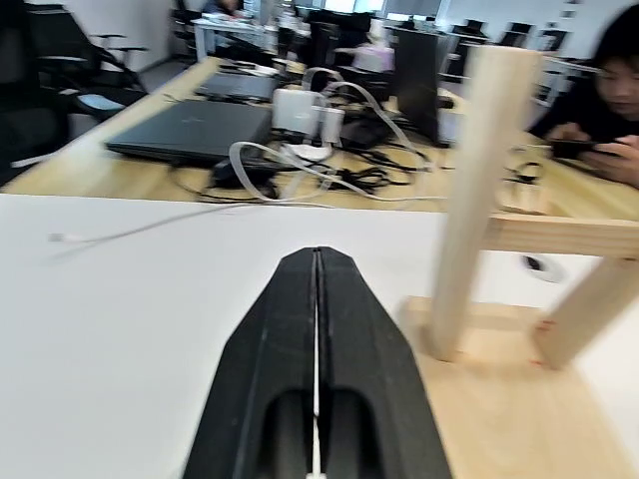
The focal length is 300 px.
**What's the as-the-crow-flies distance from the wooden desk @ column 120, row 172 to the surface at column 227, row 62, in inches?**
Best guess: 44 in.

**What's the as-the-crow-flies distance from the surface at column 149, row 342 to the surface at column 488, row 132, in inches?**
Best guess: 11 in.

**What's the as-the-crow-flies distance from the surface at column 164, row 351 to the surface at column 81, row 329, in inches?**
Best guess: 3 in.

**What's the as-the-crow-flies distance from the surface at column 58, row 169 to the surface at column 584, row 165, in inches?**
Best guess: 44 in.

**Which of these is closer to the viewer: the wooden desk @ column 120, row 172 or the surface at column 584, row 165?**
It's the wooden desk @ column 120, row 172.

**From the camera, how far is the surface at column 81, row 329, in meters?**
Looks like 0.25 m.

